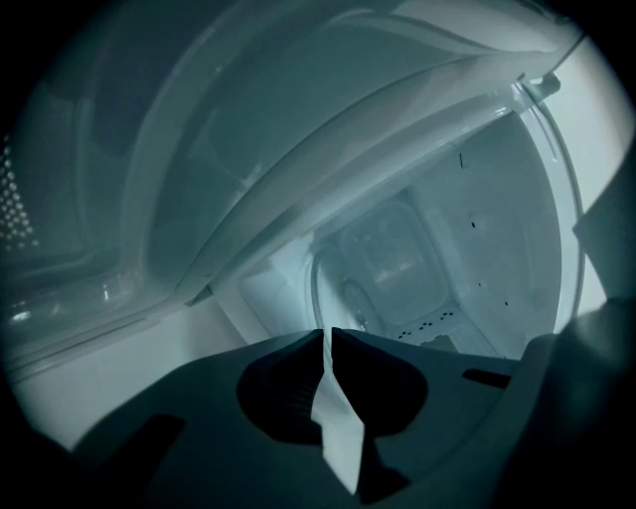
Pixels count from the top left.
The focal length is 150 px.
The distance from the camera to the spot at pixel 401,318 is 296 mm.
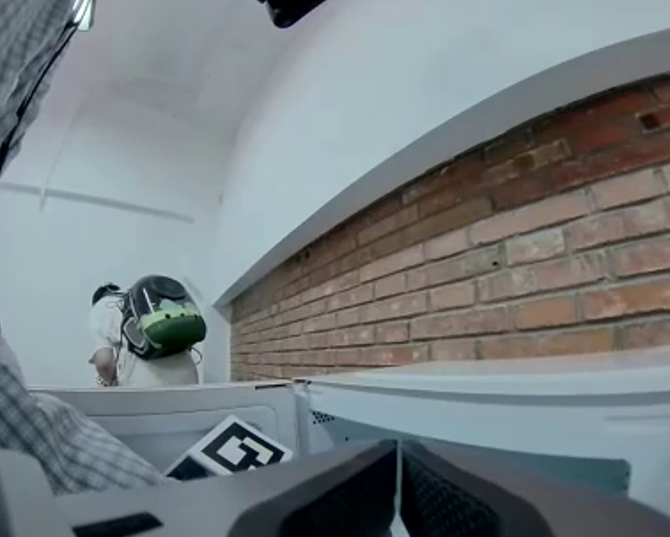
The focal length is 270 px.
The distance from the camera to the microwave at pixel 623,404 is 64 mm.
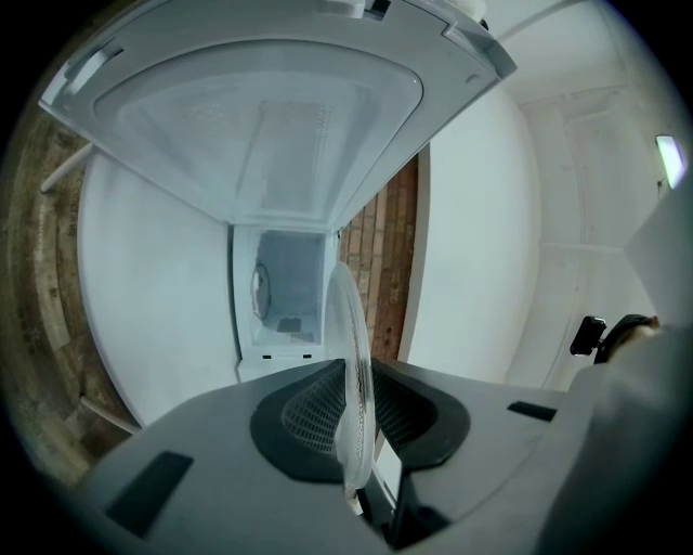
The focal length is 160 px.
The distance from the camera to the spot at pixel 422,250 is 706 mm.
